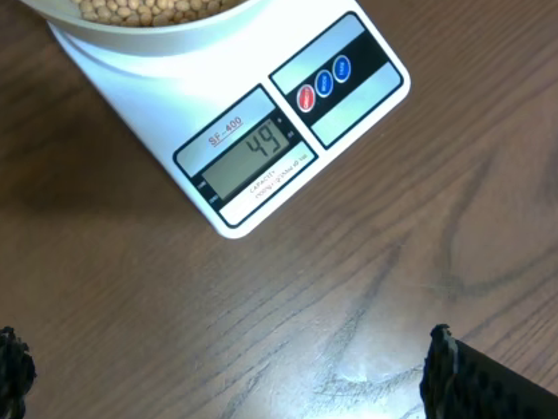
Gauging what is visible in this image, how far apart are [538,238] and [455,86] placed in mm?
112

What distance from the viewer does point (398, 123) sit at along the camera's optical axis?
0.289 metres

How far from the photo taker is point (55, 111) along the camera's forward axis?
0.250 meters

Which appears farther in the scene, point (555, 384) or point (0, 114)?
point (555, 384)

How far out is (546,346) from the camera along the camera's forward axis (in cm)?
29.3

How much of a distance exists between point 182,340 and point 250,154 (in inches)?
4.58

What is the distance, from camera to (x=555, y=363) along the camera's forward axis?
0.962 ft

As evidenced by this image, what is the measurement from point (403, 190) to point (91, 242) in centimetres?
19.5

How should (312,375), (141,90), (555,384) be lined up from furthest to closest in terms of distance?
(555,384) > (312,375) > (141,90)

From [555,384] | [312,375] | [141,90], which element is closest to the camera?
[141,90]

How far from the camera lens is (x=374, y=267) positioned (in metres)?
0.277

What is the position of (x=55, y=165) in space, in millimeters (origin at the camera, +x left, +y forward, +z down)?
(134, 247, -27)

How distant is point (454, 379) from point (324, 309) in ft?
0.581

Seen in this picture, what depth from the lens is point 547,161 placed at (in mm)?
305

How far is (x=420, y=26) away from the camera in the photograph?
0.298m

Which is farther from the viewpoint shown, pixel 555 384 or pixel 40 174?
pixel 555 384

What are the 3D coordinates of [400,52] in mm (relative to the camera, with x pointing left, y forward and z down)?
(-79, 293, -103)

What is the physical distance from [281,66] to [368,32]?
5.9cm

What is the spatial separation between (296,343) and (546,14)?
10.98 inches

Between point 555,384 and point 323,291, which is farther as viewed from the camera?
point 555,384

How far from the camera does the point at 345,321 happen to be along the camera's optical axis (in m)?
0.271

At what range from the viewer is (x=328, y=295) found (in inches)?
10.64

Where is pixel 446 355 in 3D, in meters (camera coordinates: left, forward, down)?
(-0.036, 0.098, 0.031)
